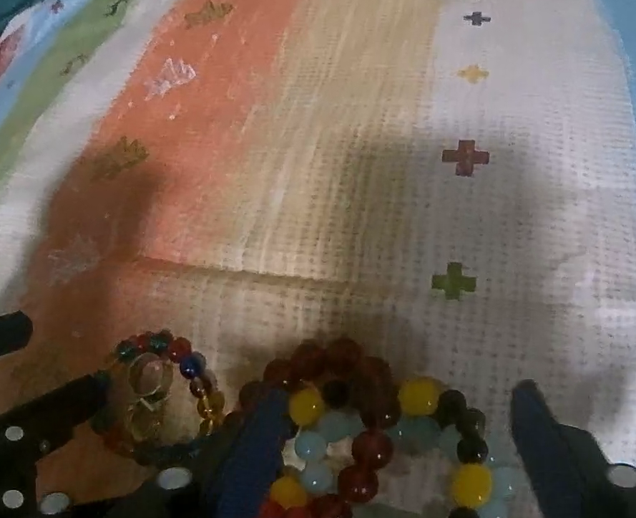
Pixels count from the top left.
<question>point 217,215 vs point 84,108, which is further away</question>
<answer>That's point 84,108.</answer>
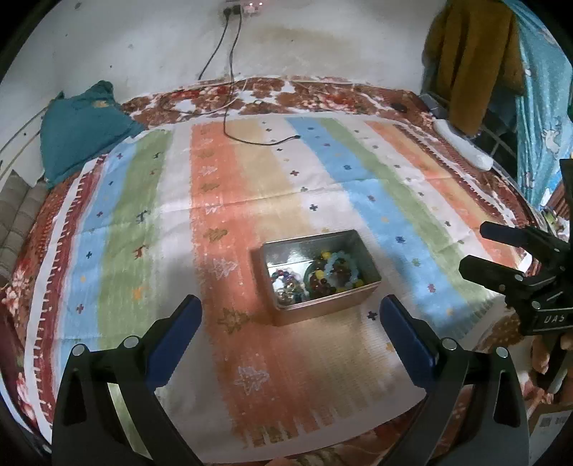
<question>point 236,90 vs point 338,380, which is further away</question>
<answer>That's point 236,90.</answer>
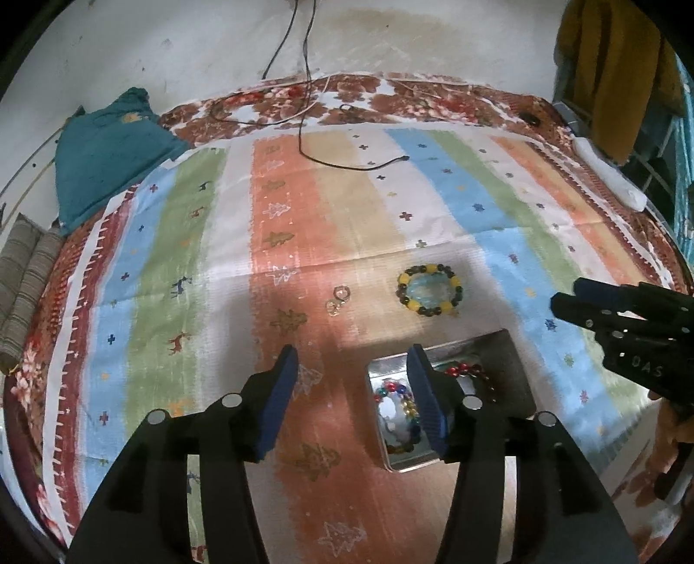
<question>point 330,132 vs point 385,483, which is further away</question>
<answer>That's point 330,132.</answer>
